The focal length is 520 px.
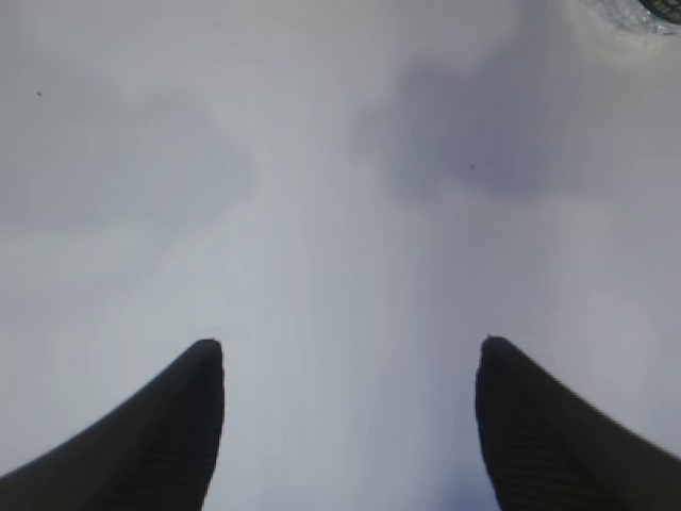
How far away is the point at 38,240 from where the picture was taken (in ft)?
0.82

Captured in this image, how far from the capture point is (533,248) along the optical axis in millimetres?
261

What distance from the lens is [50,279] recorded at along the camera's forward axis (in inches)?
9.96

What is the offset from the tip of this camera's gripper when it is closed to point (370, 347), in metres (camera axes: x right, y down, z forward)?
(0.013, 0.023, 0.142)

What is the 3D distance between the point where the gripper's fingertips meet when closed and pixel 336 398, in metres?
0.15

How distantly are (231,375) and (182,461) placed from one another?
0.565 feet

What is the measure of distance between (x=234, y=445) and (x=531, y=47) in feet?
0.80

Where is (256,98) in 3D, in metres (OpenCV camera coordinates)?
(-0.040, -0.066, 0.249)

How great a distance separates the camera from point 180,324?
25.8 cm

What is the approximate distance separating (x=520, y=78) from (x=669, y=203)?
0.10 meters

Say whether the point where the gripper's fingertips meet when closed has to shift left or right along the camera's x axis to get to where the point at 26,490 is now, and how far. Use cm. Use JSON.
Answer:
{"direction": "left", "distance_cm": 4.1}

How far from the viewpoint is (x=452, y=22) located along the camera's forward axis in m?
0.25

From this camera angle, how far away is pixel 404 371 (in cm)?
26.4

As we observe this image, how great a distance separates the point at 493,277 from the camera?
26.2 centimetres

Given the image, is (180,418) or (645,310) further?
(645,310)

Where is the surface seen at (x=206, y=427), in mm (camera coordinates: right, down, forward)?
(-27, 38, 106)

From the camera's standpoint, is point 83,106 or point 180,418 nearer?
point 180,418

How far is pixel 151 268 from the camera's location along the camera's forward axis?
0.26m

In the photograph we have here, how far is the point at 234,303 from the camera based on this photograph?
0.26 metres

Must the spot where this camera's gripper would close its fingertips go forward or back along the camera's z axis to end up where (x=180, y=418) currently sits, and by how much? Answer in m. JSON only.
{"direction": "back", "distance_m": 0.029}

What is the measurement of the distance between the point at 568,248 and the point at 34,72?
0.880 feet

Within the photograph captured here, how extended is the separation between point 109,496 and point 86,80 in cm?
22.7

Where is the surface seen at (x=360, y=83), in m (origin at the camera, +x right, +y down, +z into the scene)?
(0.009, -0.074, 0.251)

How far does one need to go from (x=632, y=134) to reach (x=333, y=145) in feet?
0.48
